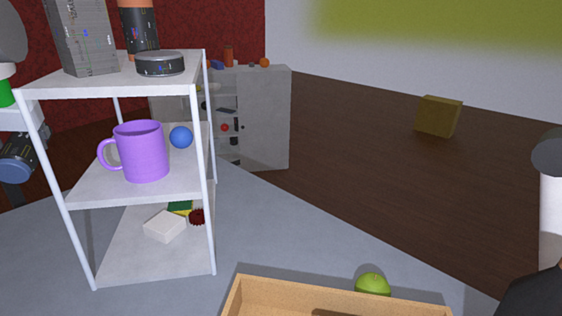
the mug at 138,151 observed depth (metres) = 0.582
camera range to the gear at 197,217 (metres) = 0.819
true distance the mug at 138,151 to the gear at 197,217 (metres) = 0.297
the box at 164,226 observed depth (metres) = 0.765
